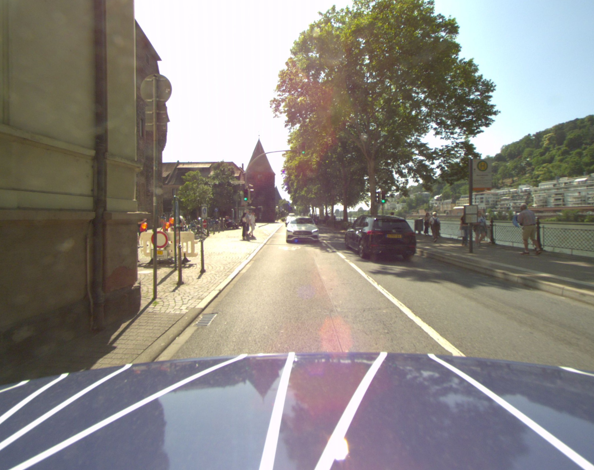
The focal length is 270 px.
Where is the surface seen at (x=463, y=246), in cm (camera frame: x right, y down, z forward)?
(770, 48, 1278)

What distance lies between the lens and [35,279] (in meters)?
2.91

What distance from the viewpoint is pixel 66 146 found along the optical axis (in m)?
3.19

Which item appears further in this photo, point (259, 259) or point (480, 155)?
point (480, 155)

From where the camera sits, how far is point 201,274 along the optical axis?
7.94 m

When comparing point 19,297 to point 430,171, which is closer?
point 19,297

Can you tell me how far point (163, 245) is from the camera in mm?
8874

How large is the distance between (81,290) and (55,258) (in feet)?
1.79

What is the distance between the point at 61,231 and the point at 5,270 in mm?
588

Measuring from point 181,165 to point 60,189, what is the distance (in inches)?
3000

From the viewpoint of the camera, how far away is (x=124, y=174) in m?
3.92

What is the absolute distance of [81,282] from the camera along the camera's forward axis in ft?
11.3

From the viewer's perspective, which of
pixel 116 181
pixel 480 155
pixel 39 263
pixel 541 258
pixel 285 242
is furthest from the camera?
pixel 480 155

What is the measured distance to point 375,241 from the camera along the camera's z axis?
8.48m

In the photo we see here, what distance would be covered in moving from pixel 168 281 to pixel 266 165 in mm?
59422

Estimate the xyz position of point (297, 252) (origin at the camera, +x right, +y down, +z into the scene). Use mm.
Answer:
(33, 743, 12287)

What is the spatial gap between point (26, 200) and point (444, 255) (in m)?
12.1

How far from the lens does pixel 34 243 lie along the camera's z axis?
2.88 m

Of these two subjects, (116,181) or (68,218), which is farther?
(116,181)

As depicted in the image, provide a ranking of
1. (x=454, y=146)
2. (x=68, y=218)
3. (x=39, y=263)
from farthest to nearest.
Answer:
(x=454, y=146)
(x=68, y=218)
(x=39, y=263)

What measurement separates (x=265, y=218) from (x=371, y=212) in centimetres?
4352

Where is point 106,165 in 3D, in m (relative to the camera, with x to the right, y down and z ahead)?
(-2.63, -0.97, 3.66)

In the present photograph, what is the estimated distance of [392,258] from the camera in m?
8.32
